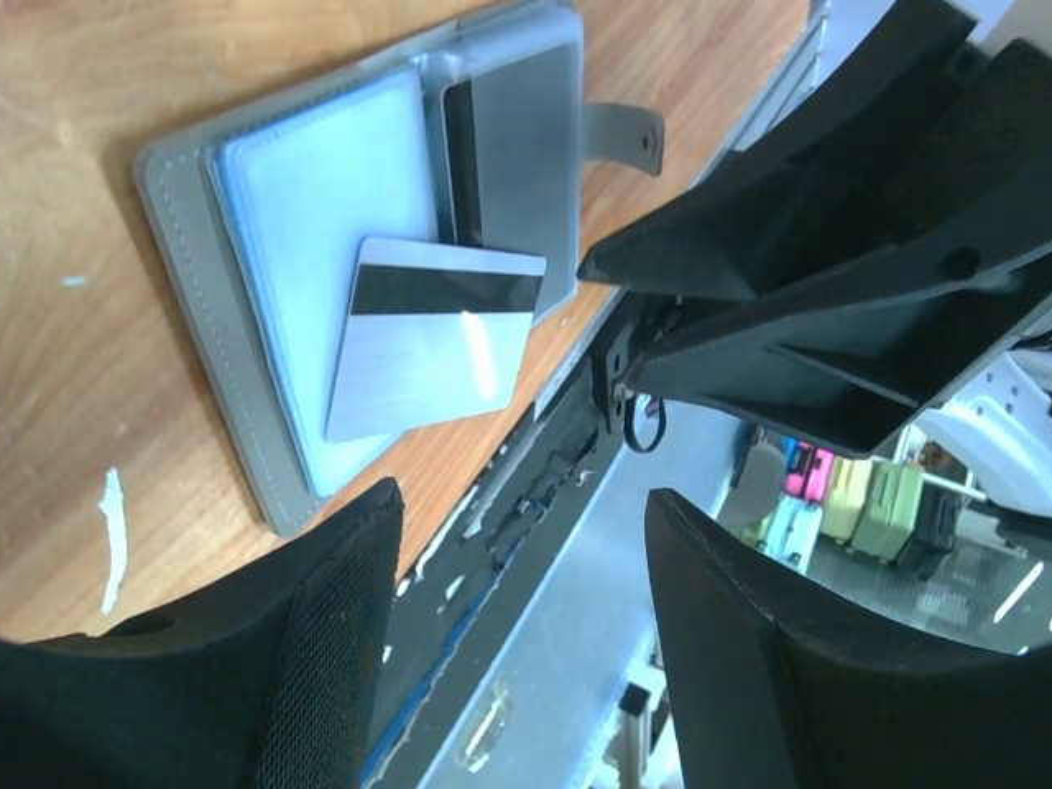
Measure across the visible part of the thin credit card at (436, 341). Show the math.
Physical span ≈ 5.4 cm
Endpoints: (423, 425), (452, 246)
Span in the image = sqrt((452 - 423)^2 + (425 - 246)^2) = 181 px
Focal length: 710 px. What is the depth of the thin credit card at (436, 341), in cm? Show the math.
Depth = focal length * physical span / span in the image = 710 * 5.4 / 181 = 21.2 cm
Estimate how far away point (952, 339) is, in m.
0.185
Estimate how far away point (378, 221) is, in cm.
17.0
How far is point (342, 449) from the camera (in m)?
0.187
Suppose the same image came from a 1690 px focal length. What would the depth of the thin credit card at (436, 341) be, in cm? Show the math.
Depth = focal length * physical span / span in the image = 1690 * 5.4 / 181 = 50.4 cm
